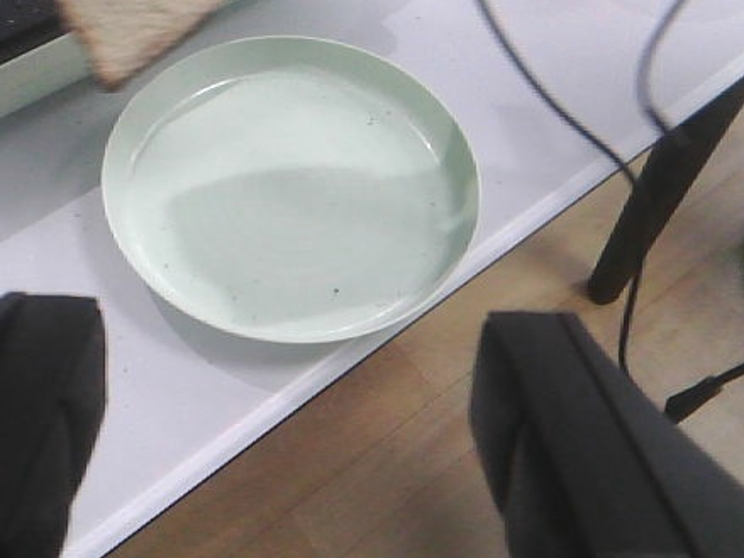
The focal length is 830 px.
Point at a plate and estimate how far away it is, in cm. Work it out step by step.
Pixel: (292, 185)
Endpoints: (102, 189), (478, 189)
Span in the image = 478 − 102 = 376 px
Physical span ≈ 18.3 cm
Depth = focal length × physical span / span in the image = 830 × 18.3 / 376 = 40.4 cm
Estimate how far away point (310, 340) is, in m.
0.36
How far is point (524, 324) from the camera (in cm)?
10.5
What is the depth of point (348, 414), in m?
1.17
